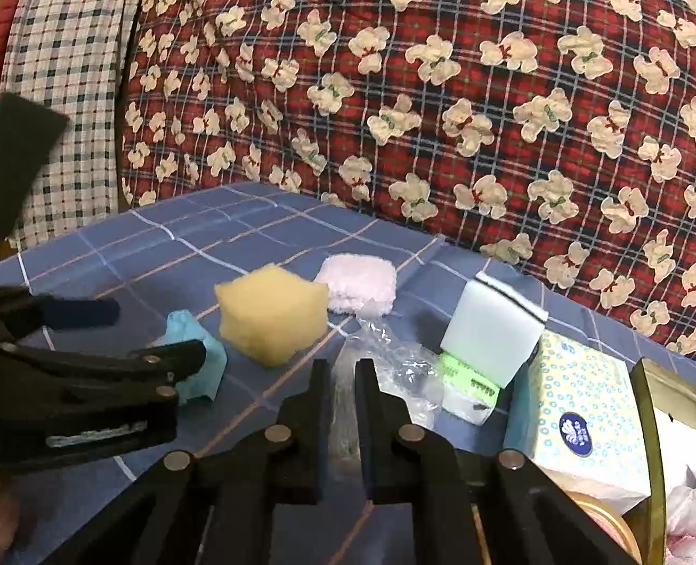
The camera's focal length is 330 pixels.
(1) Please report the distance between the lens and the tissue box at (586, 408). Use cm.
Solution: ~14.4 cm
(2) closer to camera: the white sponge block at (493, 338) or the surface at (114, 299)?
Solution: The white sponge block at (493, 338)
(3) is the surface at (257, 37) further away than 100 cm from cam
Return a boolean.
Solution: False
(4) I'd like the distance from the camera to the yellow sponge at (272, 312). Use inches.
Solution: ~8.1 in
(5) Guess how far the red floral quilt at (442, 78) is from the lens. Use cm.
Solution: ~34.9 cm
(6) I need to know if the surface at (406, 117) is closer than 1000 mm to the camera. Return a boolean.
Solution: True
